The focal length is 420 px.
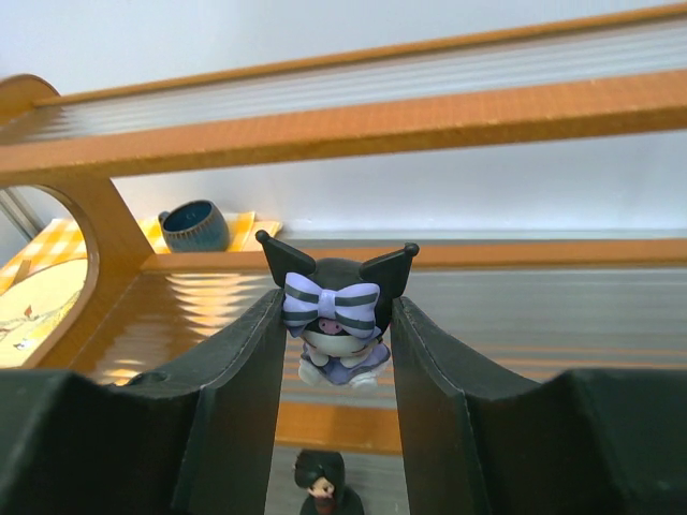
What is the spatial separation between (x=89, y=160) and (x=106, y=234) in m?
0.16

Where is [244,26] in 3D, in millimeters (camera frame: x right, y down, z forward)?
(-110, -251, 453)

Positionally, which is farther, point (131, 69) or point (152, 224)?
point (152, 224)

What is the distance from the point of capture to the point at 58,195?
0.887 feet

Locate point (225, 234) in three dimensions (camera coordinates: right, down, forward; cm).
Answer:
(-16.9, -3.2, 59.4)

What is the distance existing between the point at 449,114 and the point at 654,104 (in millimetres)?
56

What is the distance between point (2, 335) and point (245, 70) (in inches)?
21.03

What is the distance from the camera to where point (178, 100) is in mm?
210

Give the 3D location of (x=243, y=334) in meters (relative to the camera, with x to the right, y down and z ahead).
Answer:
(-0.024, 0.018, 0.098)

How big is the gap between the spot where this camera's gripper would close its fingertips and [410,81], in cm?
9.8

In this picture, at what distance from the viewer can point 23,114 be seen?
0.24 metres

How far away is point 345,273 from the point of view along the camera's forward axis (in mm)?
135

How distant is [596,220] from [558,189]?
0.07 m

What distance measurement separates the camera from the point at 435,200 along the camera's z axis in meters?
0.56

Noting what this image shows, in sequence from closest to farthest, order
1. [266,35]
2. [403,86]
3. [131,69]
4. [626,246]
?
1. [403,86]
2. [626,246]
3. [266,35]
4. [131,69]

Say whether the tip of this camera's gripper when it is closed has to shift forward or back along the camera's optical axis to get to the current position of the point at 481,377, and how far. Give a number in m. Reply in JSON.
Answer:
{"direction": "back", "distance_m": 0.075}

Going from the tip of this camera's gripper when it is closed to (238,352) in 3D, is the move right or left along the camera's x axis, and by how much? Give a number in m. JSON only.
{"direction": "left", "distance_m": 0.019}

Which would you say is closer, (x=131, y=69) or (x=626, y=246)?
(x=626, y=246)

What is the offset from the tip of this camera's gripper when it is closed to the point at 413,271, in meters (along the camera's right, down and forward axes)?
(0.049, -0.008, 0.133)

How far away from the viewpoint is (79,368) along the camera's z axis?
0.27m

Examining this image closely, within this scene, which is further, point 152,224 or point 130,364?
point 152,224

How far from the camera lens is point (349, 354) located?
0.14 metres

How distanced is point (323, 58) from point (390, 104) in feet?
0.29

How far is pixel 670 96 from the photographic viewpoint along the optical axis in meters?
0.12

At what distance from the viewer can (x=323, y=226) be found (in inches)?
24.49

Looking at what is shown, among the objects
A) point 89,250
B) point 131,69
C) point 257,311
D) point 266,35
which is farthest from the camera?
point 131,69

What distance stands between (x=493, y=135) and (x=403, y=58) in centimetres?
8.8
